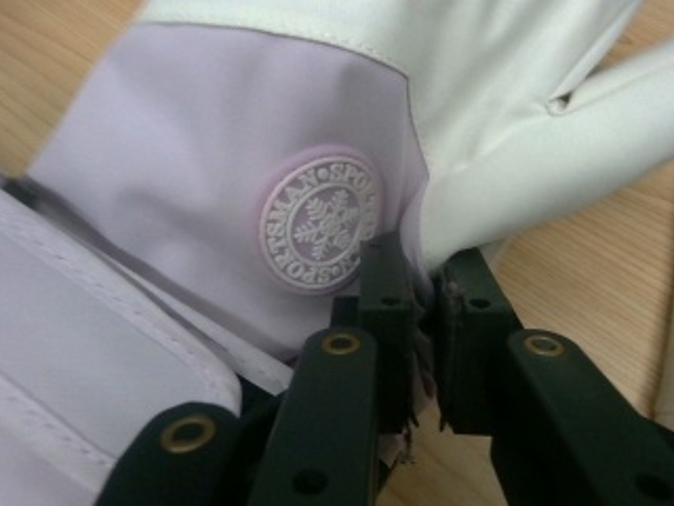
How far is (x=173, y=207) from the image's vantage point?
9.0cm

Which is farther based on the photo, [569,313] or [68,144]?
[569,313]

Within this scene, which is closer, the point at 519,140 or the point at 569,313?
the point at 519,140

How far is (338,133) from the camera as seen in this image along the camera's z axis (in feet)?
0.254

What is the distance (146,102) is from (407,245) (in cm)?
5.2

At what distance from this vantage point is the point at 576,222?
0.155 metres

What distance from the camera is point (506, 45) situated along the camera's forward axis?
0.080 metres

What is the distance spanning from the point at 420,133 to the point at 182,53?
4.2 cm

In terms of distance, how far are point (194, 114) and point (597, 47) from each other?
0.072 metres

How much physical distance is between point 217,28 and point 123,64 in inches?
0.62

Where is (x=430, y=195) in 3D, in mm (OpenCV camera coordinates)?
(18, -11, 87)

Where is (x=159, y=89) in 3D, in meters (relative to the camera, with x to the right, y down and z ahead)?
(-0.027, -0.025, 0.071)

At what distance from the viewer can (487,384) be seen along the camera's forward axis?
76mm

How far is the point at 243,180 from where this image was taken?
76mm

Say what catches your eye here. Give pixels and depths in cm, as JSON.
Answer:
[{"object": "badge", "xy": [319, 224], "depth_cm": 8.4}]

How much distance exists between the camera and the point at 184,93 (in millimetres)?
70

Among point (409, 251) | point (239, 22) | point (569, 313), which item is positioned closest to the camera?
point (239, 22)

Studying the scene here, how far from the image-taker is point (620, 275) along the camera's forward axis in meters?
0.145
